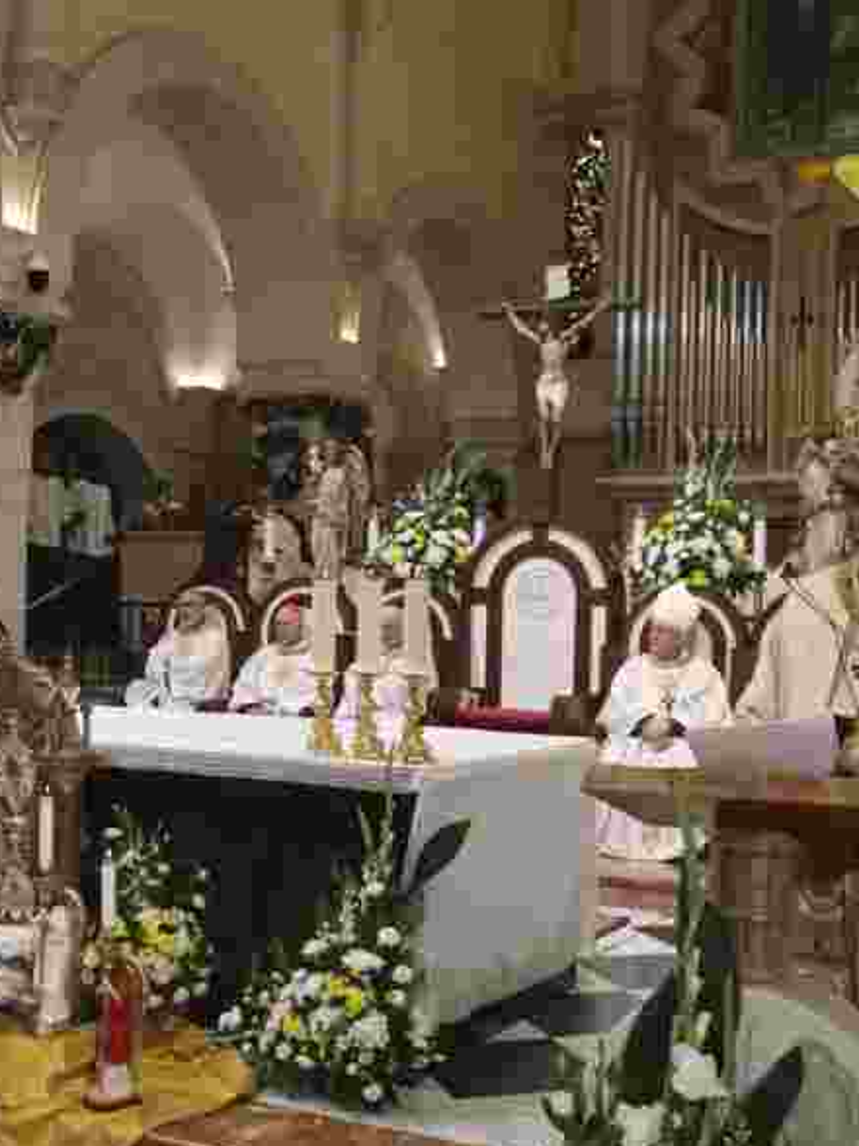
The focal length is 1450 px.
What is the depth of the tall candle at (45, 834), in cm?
444.9
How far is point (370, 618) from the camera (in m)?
4.949
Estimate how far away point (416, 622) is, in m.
5.090
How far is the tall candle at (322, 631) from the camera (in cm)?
503.9
